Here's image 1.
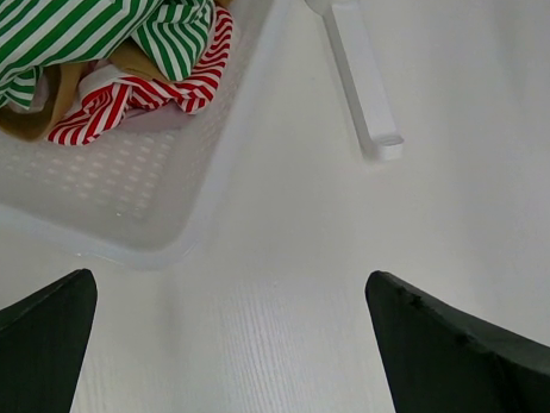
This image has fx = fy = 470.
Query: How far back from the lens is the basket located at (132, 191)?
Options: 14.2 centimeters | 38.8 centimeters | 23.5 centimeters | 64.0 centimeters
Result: 38.8 centimeters
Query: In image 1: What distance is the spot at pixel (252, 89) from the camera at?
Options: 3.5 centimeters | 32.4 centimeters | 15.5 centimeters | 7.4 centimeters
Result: 32.4 centimeters
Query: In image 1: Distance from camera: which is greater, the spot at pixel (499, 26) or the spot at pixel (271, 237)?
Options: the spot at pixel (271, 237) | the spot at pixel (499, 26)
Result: the spot at pixel (499, 26)
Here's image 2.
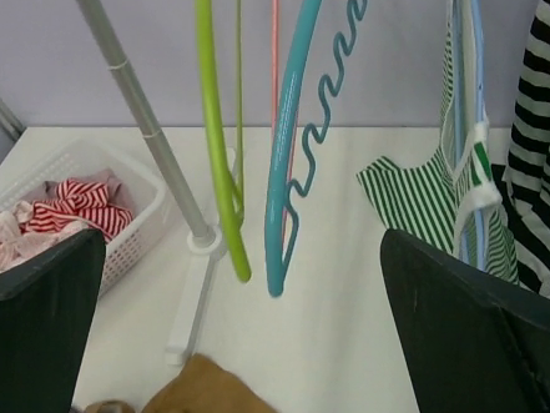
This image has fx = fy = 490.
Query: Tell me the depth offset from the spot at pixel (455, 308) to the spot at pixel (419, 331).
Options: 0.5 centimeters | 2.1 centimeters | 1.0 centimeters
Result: 2.1 centimeters
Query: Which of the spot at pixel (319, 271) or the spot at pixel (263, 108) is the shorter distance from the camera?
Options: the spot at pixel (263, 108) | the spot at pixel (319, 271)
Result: the spot at pixel (319, 271)
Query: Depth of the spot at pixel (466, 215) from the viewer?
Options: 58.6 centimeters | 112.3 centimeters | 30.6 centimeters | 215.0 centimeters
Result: 30.6 centimeters
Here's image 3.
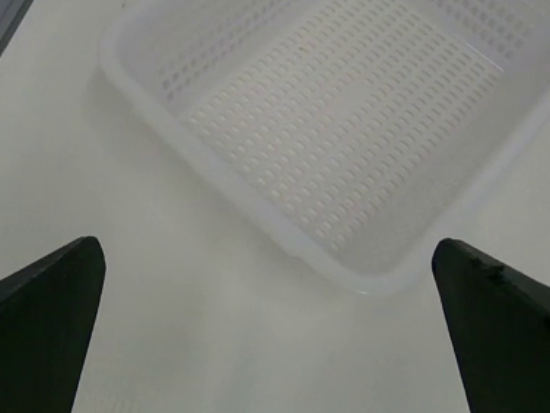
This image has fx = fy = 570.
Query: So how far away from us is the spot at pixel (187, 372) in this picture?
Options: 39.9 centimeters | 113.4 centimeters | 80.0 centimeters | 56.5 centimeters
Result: 39.9 centimeters
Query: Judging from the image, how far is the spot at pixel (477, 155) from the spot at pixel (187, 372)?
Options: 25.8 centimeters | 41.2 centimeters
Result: 25.8 centimeters
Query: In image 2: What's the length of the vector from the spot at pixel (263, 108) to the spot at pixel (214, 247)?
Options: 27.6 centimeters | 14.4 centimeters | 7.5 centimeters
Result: 27.6 centimeters
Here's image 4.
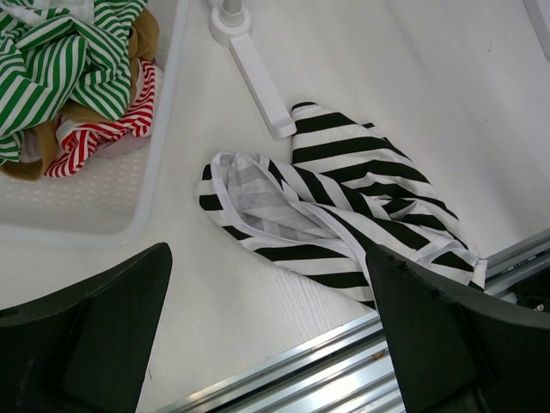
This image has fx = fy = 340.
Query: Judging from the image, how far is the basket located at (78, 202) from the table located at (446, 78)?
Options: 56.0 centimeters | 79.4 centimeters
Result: 56.0 centimeters
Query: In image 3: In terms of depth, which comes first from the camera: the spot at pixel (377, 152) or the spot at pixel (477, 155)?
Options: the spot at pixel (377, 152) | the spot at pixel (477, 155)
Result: the spot at pixel (477, 155)
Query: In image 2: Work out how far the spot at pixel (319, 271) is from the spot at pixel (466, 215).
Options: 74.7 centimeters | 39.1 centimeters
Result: 39.1 centimeters
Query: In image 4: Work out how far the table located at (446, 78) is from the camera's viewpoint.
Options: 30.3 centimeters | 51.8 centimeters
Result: 51.8 centimeters
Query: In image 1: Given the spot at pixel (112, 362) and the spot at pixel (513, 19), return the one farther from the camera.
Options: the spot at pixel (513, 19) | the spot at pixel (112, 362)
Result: the spot at pixel (513, 19)
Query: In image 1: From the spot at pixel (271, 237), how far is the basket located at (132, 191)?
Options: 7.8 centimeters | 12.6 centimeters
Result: 12.6 centimeters
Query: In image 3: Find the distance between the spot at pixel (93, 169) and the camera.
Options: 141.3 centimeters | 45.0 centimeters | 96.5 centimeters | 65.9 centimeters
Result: 45.0 centimeters
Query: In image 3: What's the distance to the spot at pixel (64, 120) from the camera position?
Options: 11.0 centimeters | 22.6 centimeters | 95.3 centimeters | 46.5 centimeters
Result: 46.5 centimeters
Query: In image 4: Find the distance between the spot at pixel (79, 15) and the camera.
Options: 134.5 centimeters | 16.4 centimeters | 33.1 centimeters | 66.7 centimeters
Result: 33.1 centimeters
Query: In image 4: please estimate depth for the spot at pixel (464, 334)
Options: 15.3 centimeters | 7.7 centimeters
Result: 7.7 centimeters
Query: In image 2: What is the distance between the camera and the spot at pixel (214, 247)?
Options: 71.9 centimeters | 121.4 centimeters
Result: 71.9 centimeters
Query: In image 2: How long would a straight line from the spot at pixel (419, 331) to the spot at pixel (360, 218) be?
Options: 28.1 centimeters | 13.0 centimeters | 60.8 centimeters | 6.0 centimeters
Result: 60.8 centimeters
